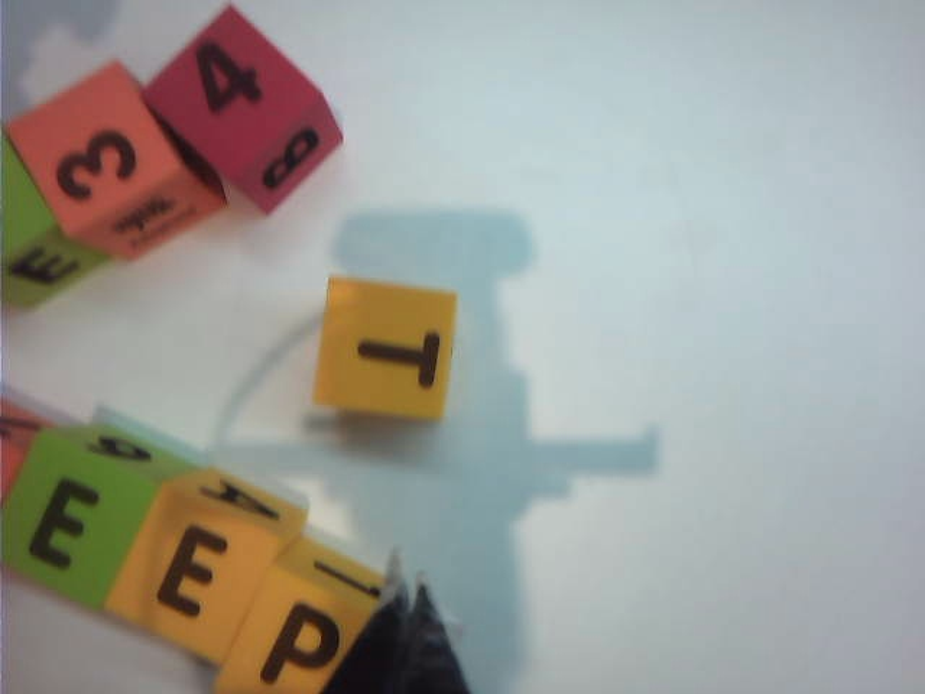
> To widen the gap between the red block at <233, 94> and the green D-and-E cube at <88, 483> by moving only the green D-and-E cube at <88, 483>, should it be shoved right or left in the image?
left
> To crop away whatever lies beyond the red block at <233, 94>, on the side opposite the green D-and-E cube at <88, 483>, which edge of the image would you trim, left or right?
right
